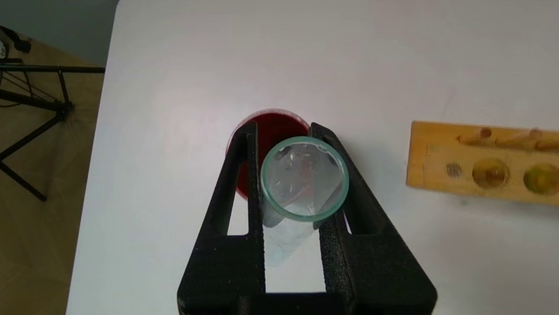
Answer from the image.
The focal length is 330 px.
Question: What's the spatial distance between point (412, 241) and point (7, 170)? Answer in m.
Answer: 1.472 m.

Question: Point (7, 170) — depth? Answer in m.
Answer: 1.204 m.

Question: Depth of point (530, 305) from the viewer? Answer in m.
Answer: 0.306 m.

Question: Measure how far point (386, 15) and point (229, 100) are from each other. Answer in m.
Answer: 0.198 m.

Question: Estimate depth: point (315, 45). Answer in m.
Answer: 0.371 m.

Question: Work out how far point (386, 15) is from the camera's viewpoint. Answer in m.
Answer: 0.356 m.

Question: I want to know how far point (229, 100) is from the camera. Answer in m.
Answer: 0.392 m.

